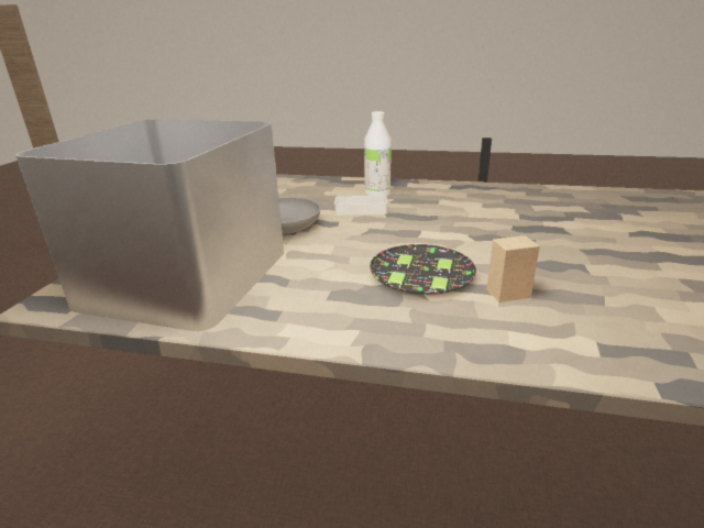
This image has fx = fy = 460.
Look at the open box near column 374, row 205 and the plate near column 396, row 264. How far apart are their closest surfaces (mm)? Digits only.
200
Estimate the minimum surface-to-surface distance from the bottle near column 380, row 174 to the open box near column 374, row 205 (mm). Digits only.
65
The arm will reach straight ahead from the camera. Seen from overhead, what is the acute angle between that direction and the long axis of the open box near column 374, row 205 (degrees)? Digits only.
89
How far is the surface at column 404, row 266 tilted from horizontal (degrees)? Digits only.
0
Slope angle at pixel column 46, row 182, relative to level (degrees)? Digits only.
90
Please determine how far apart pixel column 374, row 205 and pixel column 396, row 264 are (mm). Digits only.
261
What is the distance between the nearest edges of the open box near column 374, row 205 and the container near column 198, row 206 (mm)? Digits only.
205
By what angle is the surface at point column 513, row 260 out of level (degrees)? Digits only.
90
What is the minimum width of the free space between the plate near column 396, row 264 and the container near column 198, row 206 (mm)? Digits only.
173
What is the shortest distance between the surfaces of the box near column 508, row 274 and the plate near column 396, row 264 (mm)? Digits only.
24
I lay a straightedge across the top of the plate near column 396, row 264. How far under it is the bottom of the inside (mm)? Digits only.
10
